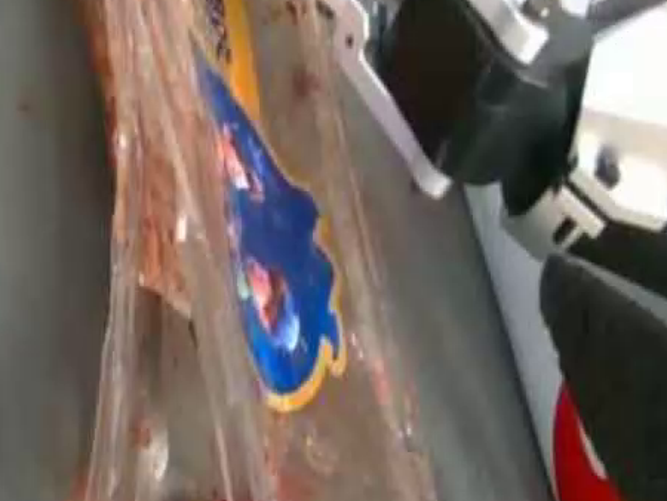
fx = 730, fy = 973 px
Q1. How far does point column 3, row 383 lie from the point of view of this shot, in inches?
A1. The depth is 5.1 inches.

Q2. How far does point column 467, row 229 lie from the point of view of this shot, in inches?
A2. The depth is 16.0 inches.

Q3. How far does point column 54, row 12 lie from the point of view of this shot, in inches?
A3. The depth is 7.1 inches.

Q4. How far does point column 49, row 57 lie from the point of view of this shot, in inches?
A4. The depth is 6.8 inches.

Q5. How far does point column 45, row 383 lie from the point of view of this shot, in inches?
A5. The depth is 5.5 inches.

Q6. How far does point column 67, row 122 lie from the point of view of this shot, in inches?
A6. The depth is 6.7 inches.

